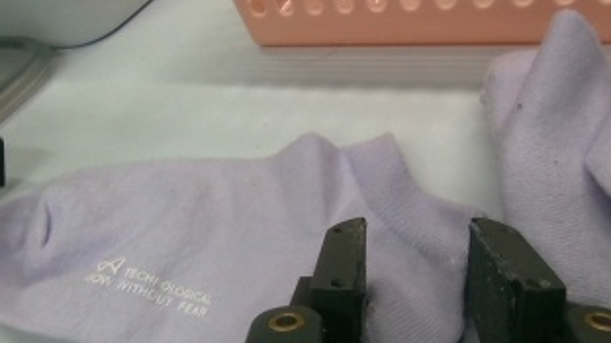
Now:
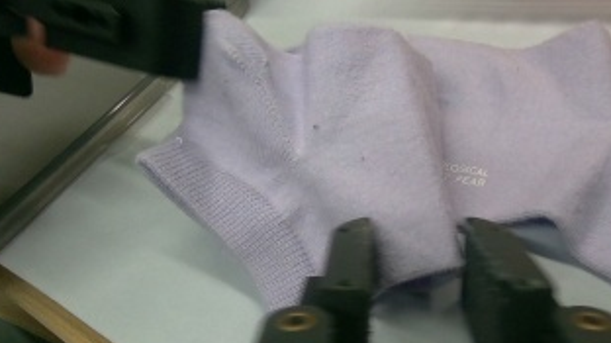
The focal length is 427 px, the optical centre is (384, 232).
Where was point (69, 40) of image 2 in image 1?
moved
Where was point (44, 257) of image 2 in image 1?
out of view
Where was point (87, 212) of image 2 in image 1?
out of view
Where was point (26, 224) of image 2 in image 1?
out of view
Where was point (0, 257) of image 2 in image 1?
out of view
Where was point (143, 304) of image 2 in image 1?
out of view
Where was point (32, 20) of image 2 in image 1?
out of view
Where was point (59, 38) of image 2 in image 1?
moved
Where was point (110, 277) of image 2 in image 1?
out of view
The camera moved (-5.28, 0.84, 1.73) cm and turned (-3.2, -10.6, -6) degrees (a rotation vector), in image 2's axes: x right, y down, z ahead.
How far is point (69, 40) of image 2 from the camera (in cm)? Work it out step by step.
Match in image 1: it moved, so can't triangulate
Depth ≈ 11.3 cm
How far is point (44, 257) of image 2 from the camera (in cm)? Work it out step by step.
Match in image 1: out of view, so can't triangulate
Depth ≈ 17.5 cm
